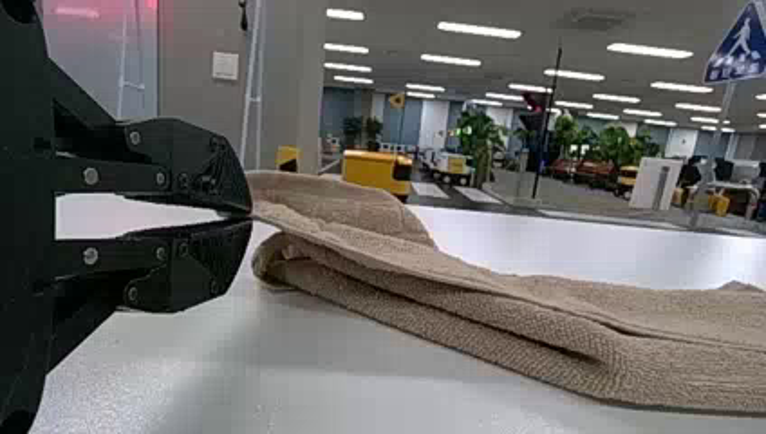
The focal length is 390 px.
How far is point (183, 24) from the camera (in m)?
1.88
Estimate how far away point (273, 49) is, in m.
1.89
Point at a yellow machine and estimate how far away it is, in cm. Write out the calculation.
Position in the image: (373, 169)
Edges: (344, 158), (409, 181)
Size in the image = √((409 - 344)² + (181 - 158)²) = 69 px
Physical size ≈ 70.7 cm
Depth = focal length · physical size / size in the image = 390 · 70.7 / 69 = 399.6 cm
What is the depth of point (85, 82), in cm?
192.8
